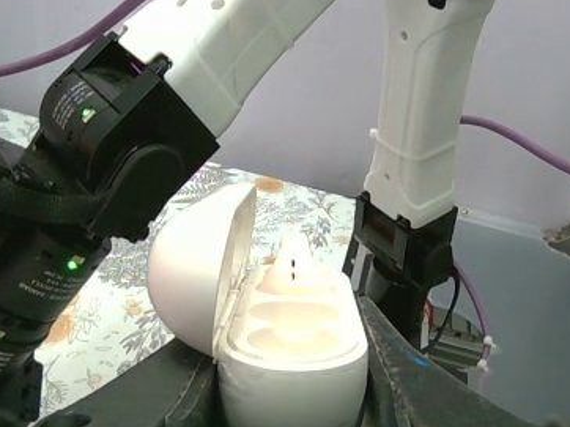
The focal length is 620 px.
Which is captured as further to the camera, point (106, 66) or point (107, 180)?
point (106, 66)

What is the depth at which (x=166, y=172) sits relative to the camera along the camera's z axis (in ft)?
0.990

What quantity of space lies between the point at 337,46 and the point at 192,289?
0.728 meters

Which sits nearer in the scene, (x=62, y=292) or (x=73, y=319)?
(x=62, y=292)

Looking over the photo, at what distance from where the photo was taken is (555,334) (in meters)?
0.649

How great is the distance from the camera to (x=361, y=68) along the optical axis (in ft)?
2.609

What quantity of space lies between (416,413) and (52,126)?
0.923ft

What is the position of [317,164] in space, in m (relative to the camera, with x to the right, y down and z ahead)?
(0.046, -0.068, 0.872)

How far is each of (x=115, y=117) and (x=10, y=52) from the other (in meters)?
0.707

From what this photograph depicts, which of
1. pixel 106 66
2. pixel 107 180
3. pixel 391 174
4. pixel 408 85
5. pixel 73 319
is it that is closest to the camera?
pixel 107 180

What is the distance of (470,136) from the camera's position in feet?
2.664

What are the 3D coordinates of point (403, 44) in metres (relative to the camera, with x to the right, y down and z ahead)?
(0.083, -0.117, 0.430)

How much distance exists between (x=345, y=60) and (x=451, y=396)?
0.744 meters

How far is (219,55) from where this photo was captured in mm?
311

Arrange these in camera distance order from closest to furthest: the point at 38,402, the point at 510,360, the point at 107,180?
1. the point at 107,180
2. the point at 38,402
3. the point at 510,360

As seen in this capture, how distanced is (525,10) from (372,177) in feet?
1.160

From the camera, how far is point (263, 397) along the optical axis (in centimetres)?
9.1

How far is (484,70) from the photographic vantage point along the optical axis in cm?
76.3

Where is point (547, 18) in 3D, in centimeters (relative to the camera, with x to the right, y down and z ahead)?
(30.7, -22.8, 71.8)

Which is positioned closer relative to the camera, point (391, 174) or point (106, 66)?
point (106, 66)

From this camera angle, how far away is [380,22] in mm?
762

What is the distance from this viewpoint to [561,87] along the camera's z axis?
0.751 metres

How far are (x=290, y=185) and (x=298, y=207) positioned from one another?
0.057 metres
